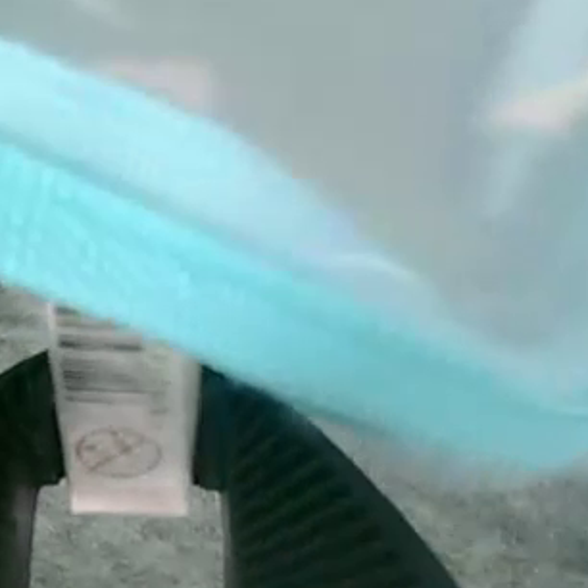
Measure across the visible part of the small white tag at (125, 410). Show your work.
Physical size ≈ 1.8 cm
Opposite edges: (56, 410), (196, 410)
Size in the image = 196 − 56 = 140 px
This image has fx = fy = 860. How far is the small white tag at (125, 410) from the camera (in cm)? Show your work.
Distance = focal length × physical size ÷ size in the image = 860 × 1.8 ÷ 140 = 11.1 cm
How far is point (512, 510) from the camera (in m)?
0.234
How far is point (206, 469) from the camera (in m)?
0.114
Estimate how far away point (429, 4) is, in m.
0.149
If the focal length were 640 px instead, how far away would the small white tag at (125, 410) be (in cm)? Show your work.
Distance = focal length × physical size ÷ size in the image = 640 × 1.8 ÷ 140 = 8.2 cm
